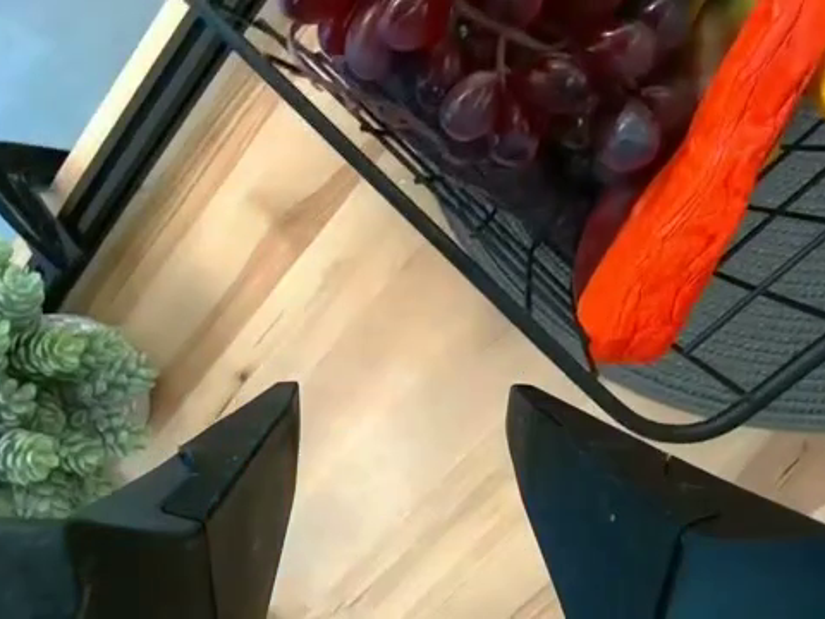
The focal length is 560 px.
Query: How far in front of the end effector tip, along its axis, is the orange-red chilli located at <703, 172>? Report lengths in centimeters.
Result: 7 centimeters.
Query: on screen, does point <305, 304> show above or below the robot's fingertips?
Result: Above.
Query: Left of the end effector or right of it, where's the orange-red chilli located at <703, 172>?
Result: Right.
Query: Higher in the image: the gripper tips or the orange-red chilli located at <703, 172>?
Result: The orange-red chilli located at <703, 172>.
